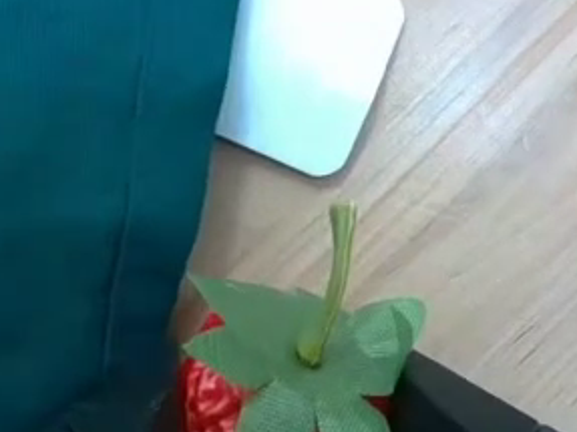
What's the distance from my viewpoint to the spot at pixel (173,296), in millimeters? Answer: roughly 111 millimeters
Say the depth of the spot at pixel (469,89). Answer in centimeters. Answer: roughly 12.3 centimeters
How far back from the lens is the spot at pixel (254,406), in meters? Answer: roughly 0.089 meters
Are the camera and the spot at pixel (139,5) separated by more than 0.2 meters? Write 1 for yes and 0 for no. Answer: 0
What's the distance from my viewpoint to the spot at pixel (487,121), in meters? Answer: roughly 0.124 meters
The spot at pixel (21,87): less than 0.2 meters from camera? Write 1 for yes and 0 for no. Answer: 1
